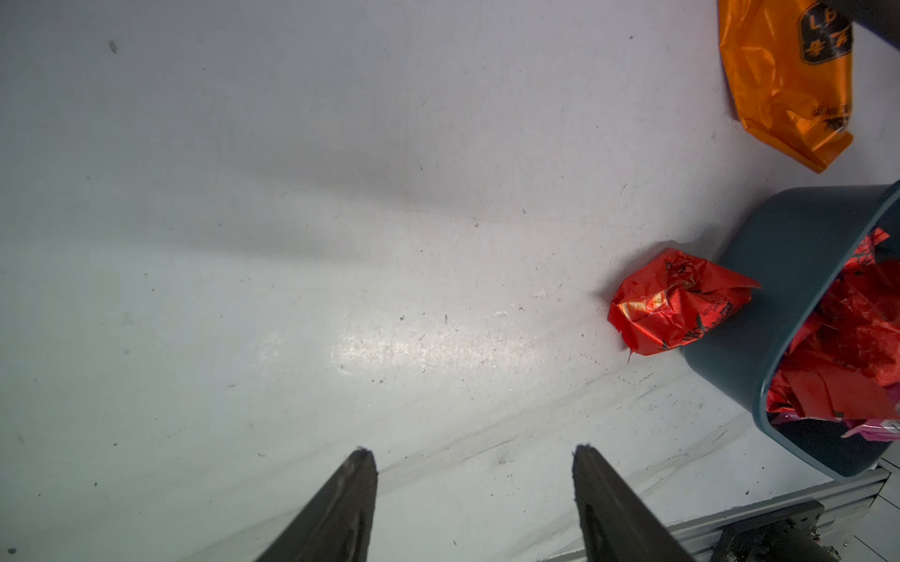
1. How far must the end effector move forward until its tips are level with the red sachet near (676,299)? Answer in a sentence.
That'd be 10.3 cm.
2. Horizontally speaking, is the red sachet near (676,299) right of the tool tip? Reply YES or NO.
YES
